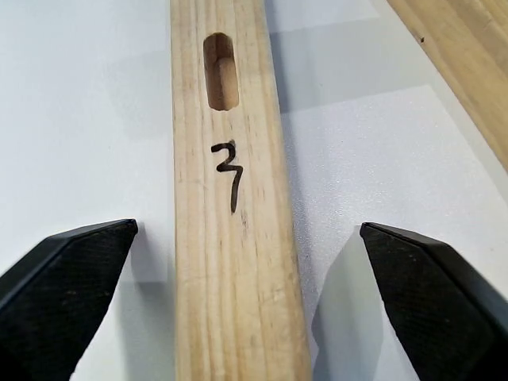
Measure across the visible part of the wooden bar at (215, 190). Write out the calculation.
Actual span ≈ 3.7 cm
Opposite edges: (175, 191), (287, 189)
Span in pixels = √((287 − 175)² + (191 − 189)²) = 112 px
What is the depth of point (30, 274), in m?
0.056
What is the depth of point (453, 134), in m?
0.117
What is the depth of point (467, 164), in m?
0.113
